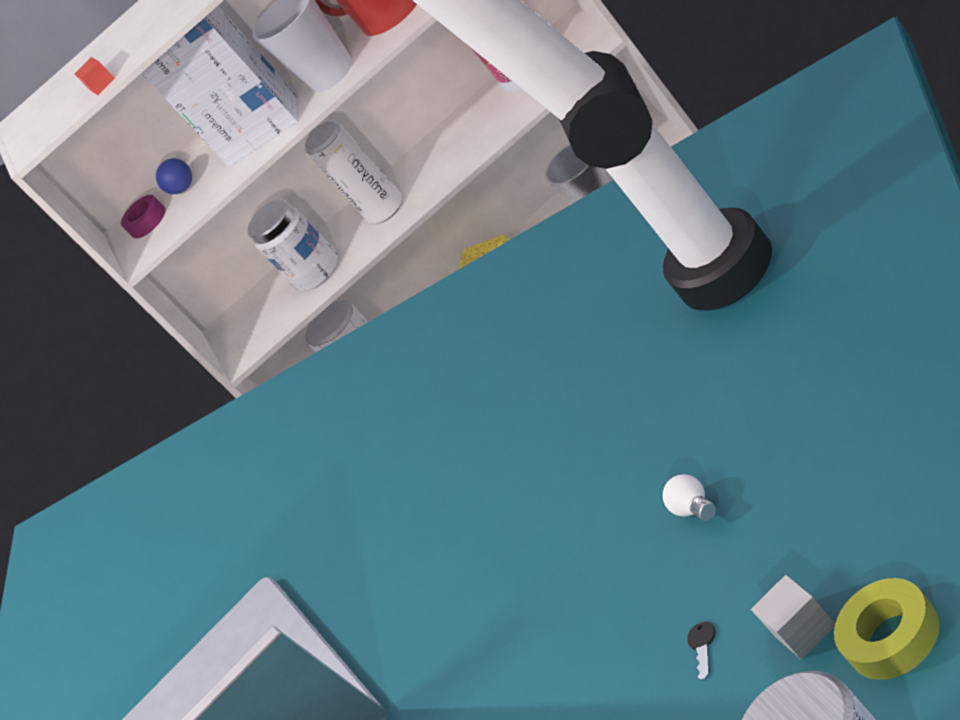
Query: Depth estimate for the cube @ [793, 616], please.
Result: about 1.37 metres
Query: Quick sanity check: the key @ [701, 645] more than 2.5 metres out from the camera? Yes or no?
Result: no
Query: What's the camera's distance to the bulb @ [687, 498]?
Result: about 1.51 metres
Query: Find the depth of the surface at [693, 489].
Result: about 1.51 metres
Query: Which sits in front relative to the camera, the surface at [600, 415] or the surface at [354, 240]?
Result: the surface at [600, 415]
